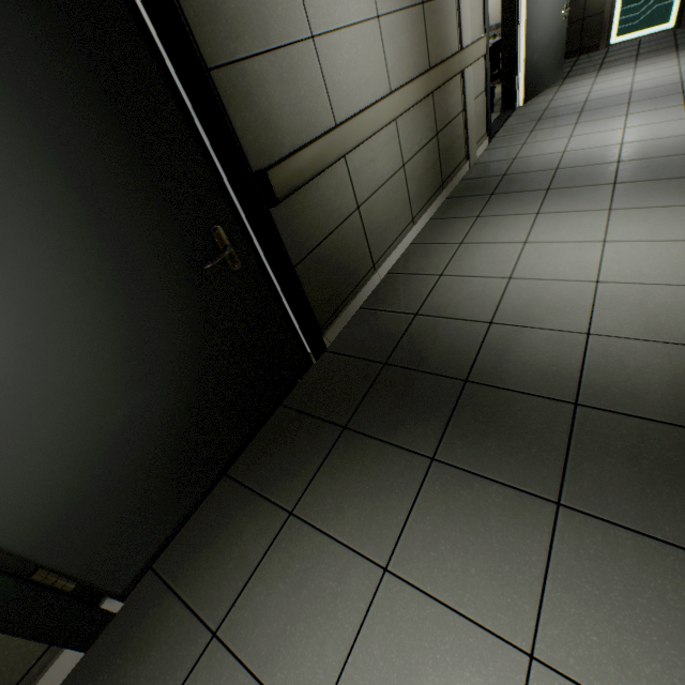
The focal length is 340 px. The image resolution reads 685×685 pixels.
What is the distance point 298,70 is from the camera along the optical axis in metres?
1.88

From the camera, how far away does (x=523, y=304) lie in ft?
7.15

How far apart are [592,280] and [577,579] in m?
1.75

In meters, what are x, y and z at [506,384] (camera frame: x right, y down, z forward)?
(0.85, 0.22, 1.77)

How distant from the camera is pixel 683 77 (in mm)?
4438

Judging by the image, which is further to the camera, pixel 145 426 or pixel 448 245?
pixel 448 245

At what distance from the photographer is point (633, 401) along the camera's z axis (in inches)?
59.7

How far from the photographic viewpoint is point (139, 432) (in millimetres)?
1464

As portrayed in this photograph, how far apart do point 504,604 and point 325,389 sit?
132cm

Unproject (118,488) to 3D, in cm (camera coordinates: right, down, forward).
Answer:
(-93, 61, 143)

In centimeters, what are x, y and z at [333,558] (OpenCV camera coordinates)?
(-4, 88, 140)

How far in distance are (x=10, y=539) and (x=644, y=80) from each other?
7.81 meters

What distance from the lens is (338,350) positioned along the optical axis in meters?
2.38

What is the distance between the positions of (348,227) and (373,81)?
3.42 ft

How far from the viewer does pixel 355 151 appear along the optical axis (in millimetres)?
2398

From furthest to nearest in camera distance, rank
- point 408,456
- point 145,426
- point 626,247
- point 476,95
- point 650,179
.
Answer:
point 476,95 > point 650,179 > point 626,247 > point 408,456 > point 145,426

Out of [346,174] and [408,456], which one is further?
[346,174]

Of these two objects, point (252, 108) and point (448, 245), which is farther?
point (448, 245)

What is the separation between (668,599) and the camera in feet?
3.41

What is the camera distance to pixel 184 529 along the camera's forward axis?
5.58 ft

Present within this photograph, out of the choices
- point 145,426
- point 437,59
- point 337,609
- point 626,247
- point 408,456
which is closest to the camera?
point 337,609

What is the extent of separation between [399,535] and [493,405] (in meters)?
0.77

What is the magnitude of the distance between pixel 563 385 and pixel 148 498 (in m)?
2.02
